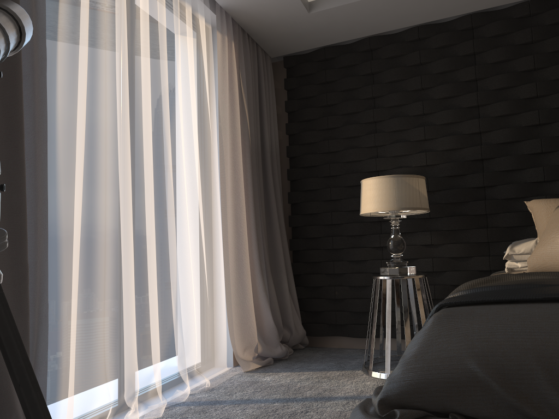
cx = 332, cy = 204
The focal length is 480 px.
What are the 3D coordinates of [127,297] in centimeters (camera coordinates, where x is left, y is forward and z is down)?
(93, 219, 42)

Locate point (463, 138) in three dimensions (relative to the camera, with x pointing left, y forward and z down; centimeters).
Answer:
(-96, 353, -48)

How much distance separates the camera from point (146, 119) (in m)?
2.41

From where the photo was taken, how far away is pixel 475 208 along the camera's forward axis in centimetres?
346

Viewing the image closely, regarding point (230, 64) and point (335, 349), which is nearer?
point (230, 64)

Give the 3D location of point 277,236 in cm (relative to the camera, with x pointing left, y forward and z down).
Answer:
(43, 377, 25)

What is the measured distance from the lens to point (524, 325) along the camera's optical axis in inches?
53.7

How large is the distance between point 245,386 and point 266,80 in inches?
96.7

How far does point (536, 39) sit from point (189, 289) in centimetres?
286

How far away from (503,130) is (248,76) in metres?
1.93

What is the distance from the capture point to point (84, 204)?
6.81 ft

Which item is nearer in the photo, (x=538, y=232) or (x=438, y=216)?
(x=538, y=232)

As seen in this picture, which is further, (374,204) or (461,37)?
(461,37)

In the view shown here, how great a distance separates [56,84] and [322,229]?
2357mm

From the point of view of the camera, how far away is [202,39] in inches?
121

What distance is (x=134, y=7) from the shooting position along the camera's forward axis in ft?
7.91

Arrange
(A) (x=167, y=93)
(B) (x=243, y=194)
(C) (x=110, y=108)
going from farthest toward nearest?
(B) (x=243, y=194) → (A) (x=167, y=93) → (C) (x=110, y=108)

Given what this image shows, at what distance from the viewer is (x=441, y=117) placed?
360cm

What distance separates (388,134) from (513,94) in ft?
3.13

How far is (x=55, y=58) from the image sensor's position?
6.37 ft

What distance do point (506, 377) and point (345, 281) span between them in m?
2.58

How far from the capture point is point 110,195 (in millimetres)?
2193

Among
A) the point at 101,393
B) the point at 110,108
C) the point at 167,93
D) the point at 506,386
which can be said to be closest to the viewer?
the point at 506,386
